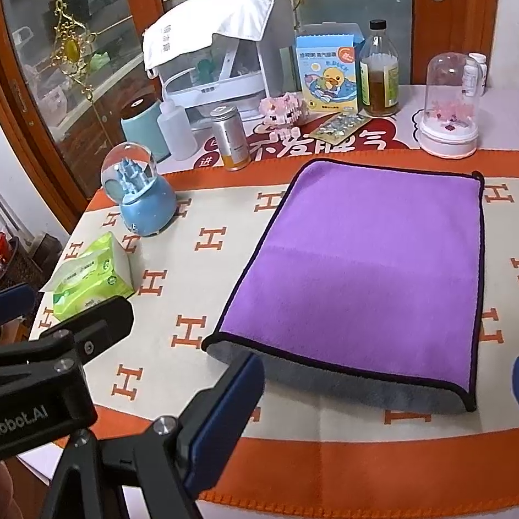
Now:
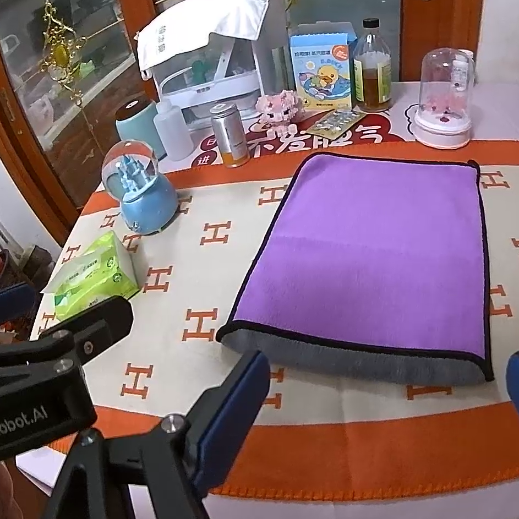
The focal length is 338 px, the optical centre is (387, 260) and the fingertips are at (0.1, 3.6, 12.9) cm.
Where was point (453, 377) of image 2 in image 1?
[431, 406]
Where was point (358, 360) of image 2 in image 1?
[335, 382]
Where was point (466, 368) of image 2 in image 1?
[446, 397]
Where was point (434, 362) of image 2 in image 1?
[413, 389]
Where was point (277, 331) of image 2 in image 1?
[259, 346]
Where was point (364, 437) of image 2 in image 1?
[338, 457]
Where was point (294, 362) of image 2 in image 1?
[274, 377]
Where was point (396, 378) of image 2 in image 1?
[373, 402]
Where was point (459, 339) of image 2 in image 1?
[441, 367]
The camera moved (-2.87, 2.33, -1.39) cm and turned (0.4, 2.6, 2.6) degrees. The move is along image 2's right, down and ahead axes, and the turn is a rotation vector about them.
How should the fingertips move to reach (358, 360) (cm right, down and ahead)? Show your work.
In image 1: (335, 382)
Lens distortion: small
Without the rotation = (335, 382) rotated by (-0.4, -2.6, -2.6) degrees = (325, 388)
Parallax in x = 325 - 358 = -33 px
Pixels from centre = 325 - 387 = -62 px
Depth = (focal length * move right - pixels from centre * move ahead) / parallax = (338 * (-2.87) - (-62) * (-1.39)) / (-33) = (-970.06 - 86.18) / (-33) = -1056.24 / (-33) = 32.0 cm
Right of the camera: about -2.9 cm
Down from the camera: about 9.9 cm
Offset = (right, down, depth) - fingertips = (-2.9, 9.9, 32.0) - (0.1, 3.6, 12.9) = (-3.0, 6.3, 19.1) cm
Between the fingers? no
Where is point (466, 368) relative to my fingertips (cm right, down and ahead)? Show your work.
In image 1: (446, 397)
Lens distortion: large, but it mostly cancels out here
Without the rotation = (446, 397) rotated by (-0.4, -2.6, -2.6) degrees = (437, 396)
Parallax in x = 437 - 466 = -29 px
Pixels from centre = 437 - 387 = 50 px
Depth = (focal length * move right - pixels from centre * move ahead) / parallax = (338 * (-2.87) - 50 * (-1.39)) / (-29) = (-970.06 - (-69.5)) / (-29) = -900.56 / (-29) = 31.1 cm
Right of the camera: about 7.6 cm
Down from the camera: about 10.5 cm
Offset = (right, down, depth) - fingertips = (7.6, 10.5, 31.1) - (0.1, 3.6, 12.9) = (7.5, 6.9, 18.2) cm
Between the fingers? no
